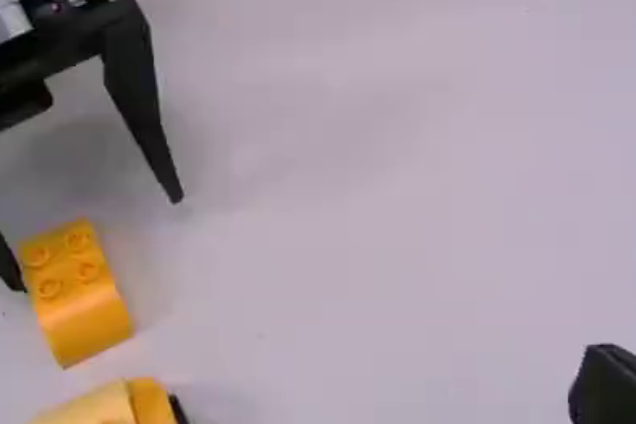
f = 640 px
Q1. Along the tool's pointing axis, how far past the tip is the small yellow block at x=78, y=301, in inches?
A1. 5.0 in along the approach axis.

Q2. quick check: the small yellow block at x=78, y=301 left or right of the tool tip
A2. Left, no doubt.

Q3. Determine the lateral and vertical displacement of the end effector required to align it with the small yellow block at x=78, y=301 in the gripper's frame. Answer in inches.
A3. Shift 3.0 in to the left and 3.5 in down.

